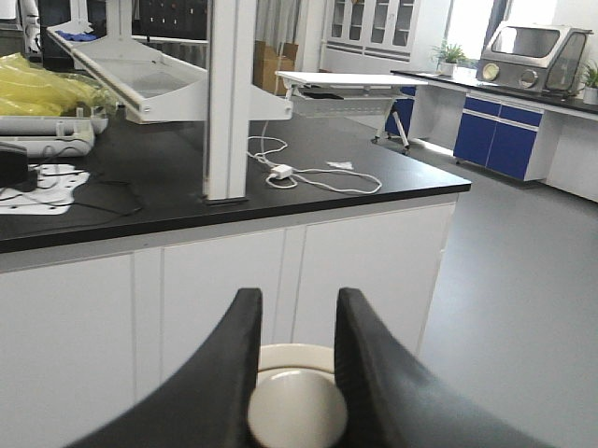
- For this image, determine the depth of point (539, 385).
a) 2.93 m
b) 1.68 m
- b
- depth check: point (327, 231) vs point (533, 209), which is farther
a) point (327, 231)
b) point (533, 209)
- b
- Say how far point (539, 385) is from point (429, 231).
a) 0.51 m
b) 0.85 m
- b
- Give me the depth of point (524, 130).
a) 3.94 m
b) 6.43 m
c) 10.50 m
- a
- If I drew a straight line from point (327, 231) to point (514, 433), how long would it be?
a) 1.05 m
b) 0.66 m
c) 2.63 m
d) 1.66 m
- a
